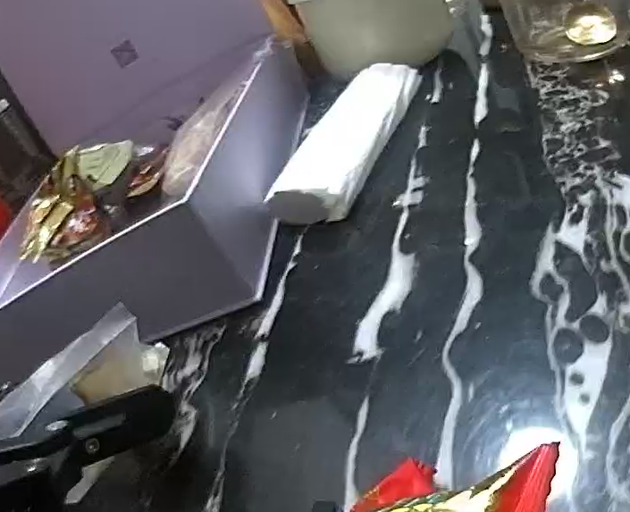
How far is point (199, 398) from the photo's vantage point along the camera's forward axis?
21.4cm

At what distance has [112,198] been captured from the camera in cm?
35.7

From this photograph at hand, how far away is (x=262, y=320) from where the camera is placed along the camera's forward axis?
0.756ft

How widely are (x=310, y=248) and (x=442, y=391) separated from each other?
0.110 meters

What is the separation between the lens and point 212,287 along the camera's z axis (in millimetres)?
237

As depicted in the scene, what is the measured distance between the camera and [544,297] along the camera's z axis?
0.168 metres

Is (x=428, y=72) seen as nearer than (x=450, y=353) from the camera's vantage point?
No

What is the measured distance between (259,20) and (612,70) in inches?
9.37

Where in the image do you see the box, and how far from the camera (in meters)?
(124,289), 0.242 meters

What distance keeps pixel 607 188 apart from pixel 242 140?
17.1 centimetres

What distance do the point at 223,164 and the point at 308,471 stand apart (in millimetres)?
143

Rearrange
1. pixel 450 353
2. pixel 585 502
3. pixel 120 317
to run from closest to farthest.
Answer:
1. pixel 585 502
2. pixel 450 353
3. pixel 120 317

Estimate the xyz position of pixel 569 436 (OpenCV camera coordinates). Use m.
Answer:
(0.067, 0.047, 0.129)

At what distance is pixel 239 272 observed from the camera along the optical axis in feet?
0.765

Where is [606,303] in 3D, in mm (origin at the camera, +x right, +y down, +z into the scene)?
(91, 12, 155)

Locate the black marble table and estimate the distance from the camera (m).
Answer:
(526, 298), 0.172 m

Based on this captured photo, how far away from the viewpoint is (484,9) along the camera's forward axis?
416 mm

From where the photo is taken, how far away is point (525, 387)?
14.8cm

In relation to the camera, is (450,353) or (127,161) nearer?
(450,353)
